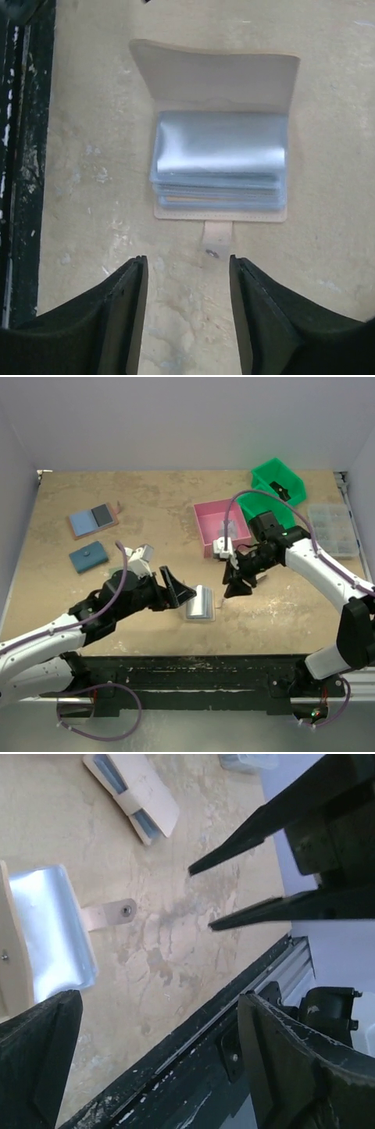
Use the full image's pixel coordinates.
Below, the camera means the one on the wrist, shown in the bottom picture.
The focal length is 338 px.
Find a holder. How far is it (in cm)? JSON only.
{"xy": [35, 938], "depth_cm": 23.6}
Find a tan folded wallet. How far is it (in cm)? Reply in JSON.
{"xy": [133, 793], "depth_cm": 32.1}
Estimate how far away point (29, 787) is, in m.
0.28
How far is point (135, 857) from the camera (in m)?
0.36
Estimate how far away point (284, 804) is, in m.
0.19
